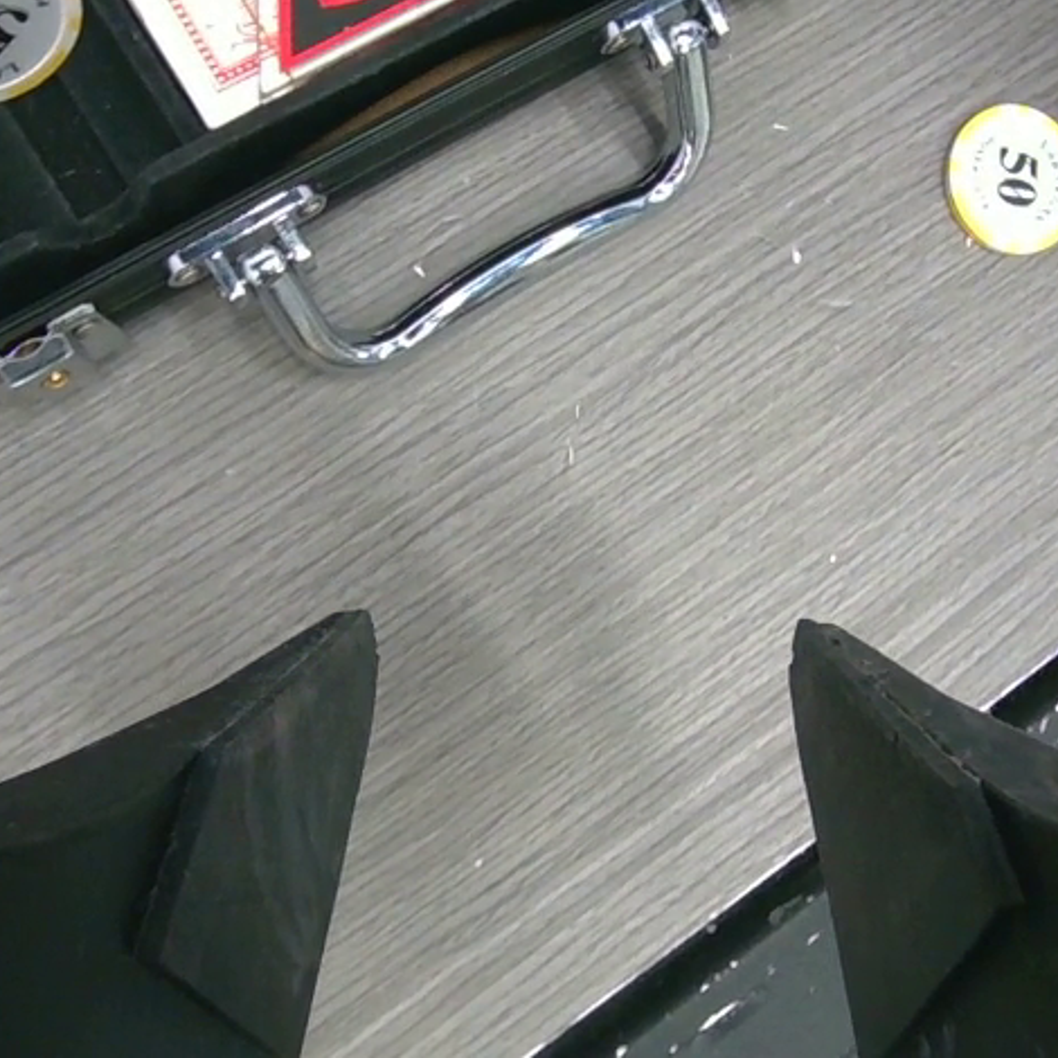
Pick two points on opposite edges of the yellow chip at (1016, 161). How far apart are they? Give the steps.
True size ≈ 4.0 cm
Edge pixels: (1016, 104), (1016, 253)
Size in pixels = 253 − 104 = 149 px
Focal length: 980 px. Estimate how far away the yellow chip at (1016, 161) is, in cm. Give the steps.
Depth = focal length × true size ÷ size in pixels = 980 × 4.0 ÷ 149 = 26.3 cm
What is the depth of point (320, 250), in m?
0.225
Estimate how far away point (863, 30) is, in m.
0.253
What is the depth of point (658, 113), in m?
0.242
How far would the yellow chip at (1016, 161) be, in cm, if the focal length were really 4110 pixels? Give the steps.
Depth = focal length × true size ÷ size in pixels = 4110 × 4.0 ÷ 149 = 110.3 cm
